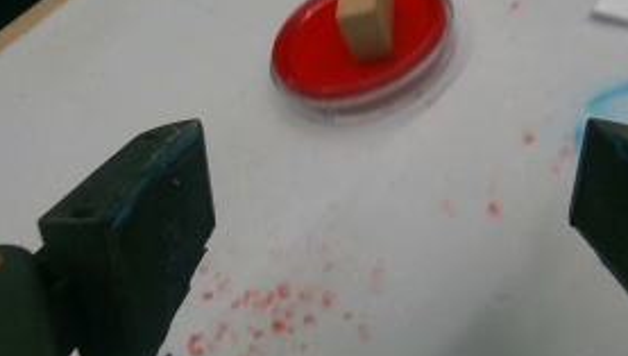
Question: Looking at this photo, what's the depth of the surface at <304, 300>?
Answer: Approx. 15.7 cm

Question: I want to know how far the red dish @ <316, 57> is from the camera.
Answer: Approx. 20.6 cm

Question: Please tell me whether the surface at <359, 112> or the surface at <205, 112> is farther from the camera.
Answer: The surface at <205, 112>

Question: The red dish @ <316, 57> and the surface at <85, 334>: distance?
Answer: Approx. 15.3 cm

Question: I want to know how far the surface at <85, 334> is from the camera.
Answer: Approx. 7.7 cm

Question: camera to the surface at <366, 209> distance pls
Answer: Approx. 16.8 cm

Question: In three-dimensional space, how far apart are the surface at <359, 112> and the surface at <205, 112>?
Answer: Approx. 8.3 cm

